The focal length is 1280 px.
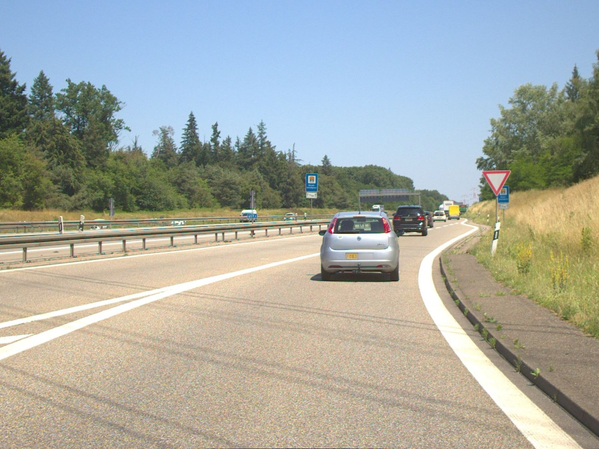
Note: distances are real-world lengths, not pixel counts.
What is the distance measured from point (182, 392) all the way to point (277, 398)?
829mm

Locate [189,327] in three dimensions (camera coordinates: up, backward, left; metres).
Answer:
(-1.31, -16.33, 1.39)

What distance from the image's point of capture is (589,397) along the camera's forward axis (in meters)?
9.97

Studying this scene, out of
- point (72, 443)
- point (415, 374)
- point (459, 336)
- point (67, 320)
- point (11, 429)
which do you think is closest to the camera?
point (72, 443)

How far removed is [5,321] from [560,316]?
728cm

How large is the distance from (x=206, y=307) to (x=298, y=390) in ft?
30.1

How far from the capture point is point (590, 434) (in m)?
8.93

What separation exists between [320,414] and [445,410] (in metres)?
1.01

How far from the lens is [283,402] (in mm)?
10168

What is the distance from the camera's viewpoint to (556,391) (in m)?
10.7

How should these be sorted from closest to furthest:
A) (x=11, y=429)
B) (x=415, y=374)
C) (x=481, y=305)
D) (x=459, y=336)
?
(x=11, y=429) → (x=415, y=374) → (x=459, y=336) → (x=481, y=305)

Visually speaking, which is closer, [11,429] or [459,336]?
[11,429]

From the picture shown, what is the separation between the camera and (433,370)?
12.5 meters

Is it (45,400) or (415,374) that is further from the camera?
(415,374)

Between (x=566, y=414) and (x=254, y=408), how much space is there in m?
2.41

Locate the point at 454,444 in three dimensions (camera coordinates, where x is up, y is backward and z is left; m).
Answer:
(-1.44, -8.42, -1.02)

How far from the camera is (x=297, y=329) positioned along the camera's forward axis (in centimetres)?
1625

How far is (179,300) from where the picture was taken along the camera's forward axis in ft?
68.6

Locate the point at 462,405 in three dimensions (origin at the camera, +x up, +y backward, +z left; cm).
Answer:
(-143, -1018, -130)

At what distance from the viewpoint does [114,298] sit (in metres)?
21.6

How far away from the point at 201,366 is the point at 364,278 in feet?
52.1

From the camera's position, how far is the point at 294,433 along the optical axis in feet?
28.7

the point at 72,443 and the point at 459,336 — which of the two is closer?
the point at 72,443
